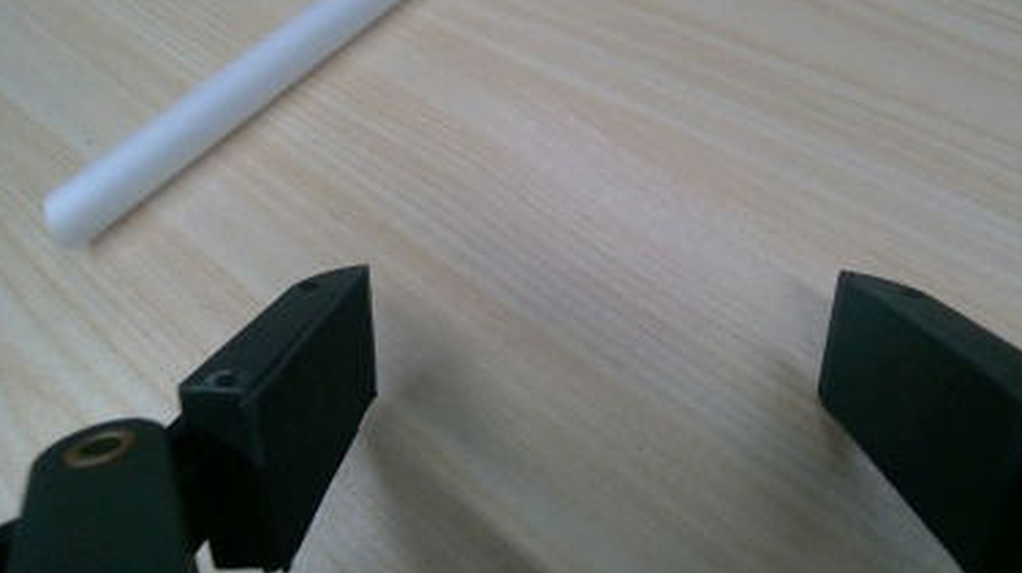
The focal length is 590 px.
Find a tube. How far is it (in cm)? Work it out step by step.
Position in the image: (256, 74)
Endpoints: (247, 50), (280, 93)
Span in pixels = sqrt((280 - 247)^2 + (93 - 50)^2) = 54 px
Actual span ≈ 1.2 cm
Distance from the camera = focal length * actual span / span in pixels = 590 * 1.2 / 54 = 13.1 cm
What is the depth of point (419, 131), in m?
0.135
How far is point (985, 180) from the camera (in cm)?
12.6
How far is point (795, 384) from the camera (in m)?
0.106
